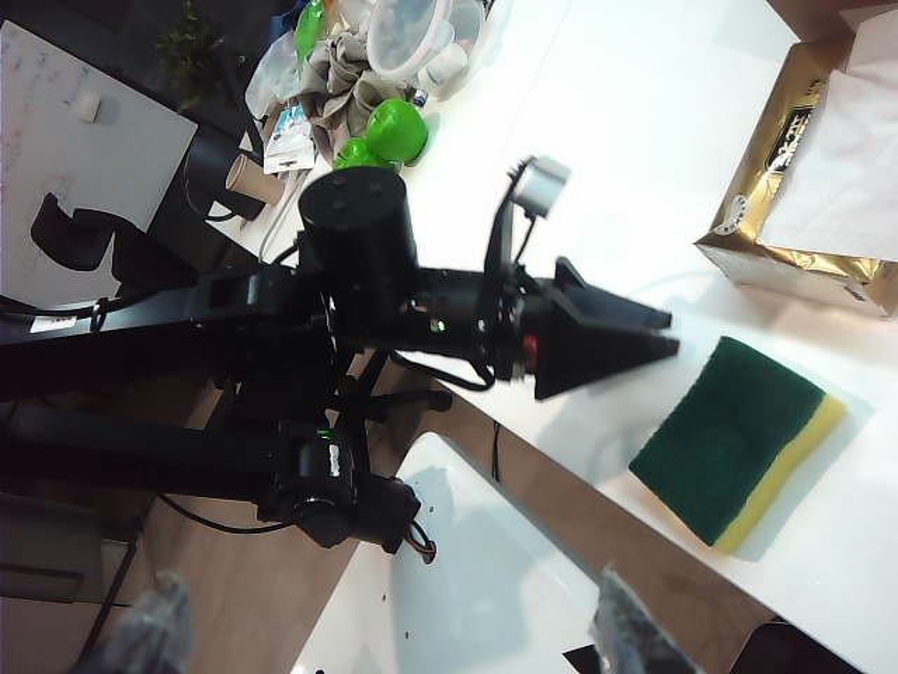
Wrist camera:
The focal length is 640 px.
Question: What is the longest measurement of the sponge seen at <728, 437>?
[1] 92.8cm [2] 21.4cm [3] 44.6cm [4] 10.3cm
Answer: [4] 10.3cm

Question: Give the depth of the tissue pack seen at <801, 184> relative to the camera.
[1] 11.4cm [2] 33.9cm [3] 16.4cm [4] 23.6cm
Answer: [2] 33.9cm

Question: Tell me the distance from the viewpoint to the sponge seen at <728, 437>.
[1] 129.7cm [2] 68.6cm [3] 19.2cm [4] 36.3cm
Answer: [4] 36.3cm

